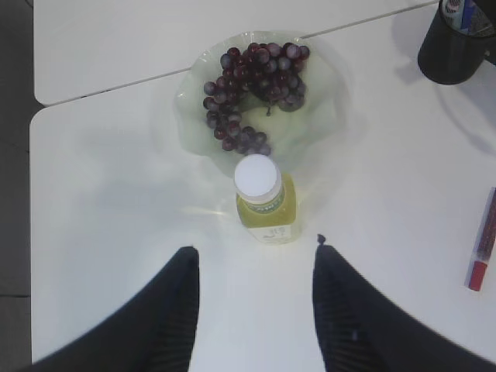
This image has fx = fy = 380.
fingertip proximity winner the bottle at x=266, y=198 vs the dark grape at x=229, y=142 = The bottle
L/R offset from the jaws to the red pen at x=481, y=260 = Right by 10.8 inches
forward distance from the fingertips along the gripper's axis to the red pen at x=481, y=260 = 11.5 inches
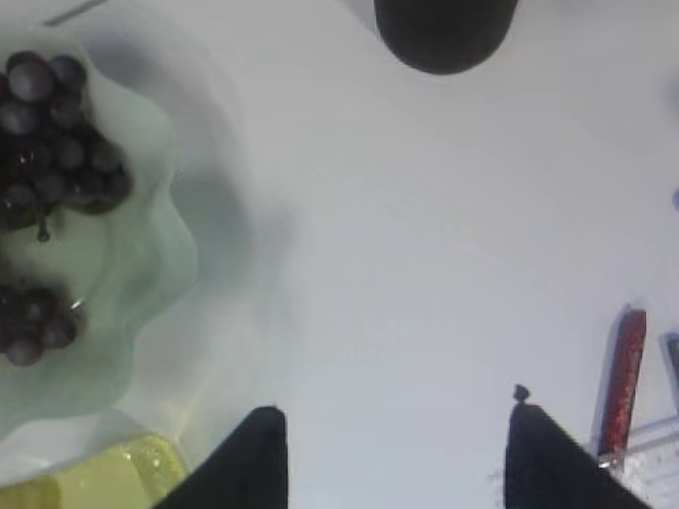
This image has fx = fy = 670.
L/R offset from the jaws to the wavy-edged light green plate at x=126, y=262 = Left by 6.1 inches
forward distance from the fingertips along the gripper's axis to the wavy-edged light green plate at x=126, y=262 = 10.4 inches
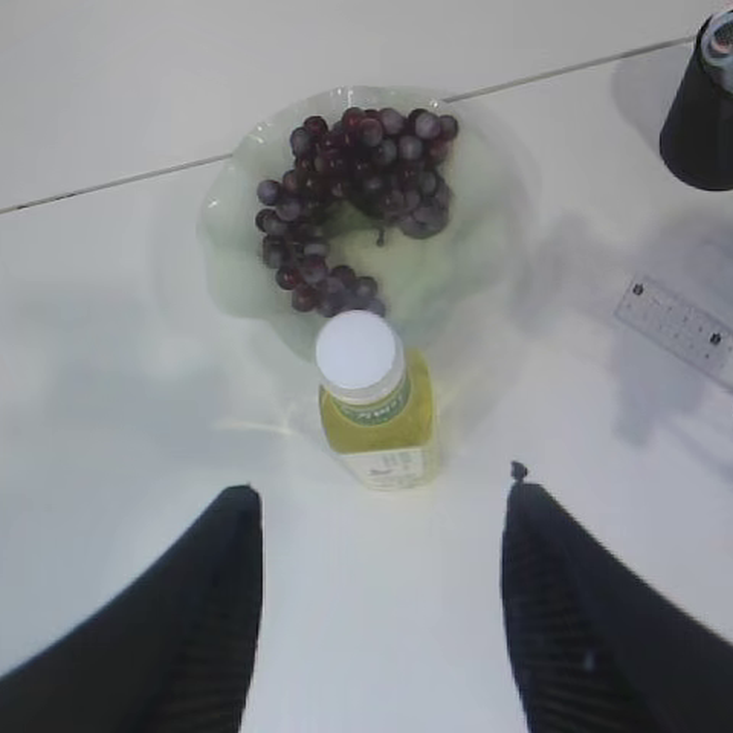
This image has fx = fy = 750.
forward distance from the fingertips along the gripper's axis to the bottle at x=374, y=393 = 8.2 inches
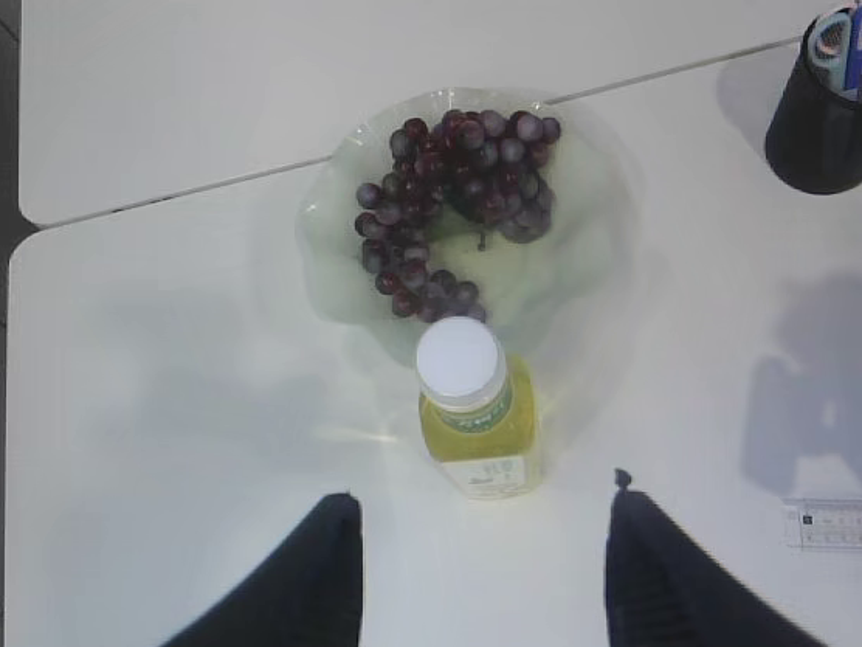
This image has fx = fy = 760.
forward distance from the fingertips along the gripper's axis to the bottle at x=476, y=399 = 8.1 inches
